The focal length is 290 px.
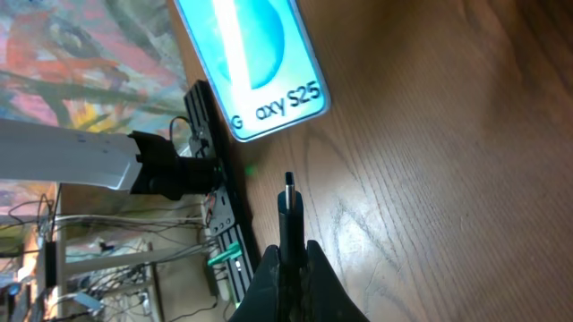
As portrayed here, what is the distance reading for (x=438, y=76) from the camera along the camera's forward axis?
0.986 feet

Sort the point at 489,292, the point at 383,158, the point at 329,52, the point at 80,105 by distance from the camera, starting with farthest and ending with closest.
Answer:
the point at 80,105 > the point at 329,52 > the point at 383,158 > the point at 489,292

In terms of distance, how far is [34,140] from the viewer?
0.303m

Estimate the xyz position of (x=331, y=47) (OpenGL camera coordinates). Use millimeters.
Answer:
(65, 151, -393)

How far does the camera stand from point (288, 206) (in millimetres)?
81

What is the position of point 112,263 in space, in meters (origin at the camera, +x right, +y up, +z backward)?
(-0.842, -0.512, -1.416)

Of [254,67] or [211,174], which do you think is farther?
[211,174]

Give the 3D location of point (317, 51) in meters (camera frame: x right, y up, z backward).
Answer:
(0.048, 0.152, -0.409)

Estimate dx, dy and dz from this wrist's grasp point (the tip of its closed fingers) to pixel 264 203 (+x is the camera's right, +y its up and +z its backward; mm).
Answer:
(-30, -35, -363)

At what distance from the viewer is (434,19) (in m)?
0.307

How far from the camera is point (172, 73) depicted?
1.035 m

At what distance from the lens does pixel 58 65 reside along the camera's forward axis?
0.863m

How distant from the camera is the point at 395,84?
331mm

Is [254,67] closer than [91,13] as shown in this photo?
Yes

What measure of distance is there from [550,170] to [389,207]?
0.465ft

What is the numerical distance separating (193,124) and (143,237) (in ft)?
6.762

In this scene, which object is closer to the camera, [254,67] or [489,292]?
[254,67]

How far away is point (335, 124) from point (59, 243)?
4.550ft

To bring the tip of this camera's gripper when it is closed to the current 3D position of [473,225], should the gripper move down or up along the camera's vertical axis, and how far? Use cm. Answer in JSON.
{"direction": "down", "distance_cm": 2.8}

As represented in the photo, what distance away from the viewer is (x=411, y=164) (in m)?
0.312

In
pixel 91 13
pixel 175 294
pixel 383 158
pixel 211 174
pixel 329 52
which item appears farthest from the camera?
pixel 175 294

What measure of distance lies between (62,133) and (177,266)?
2112 millimetres

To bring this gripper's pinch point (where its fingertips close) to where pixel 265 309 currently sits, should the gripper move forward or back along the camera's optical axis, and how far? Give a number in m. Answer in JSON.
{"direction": "back", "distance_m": 0.036}

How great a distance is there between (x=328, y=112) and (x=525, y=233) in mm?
242

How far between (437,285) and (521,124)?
0.169m

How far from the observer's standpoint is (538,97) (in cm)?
24.6

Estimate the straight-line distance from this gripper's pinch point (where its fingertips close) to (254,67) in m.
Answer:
0.105
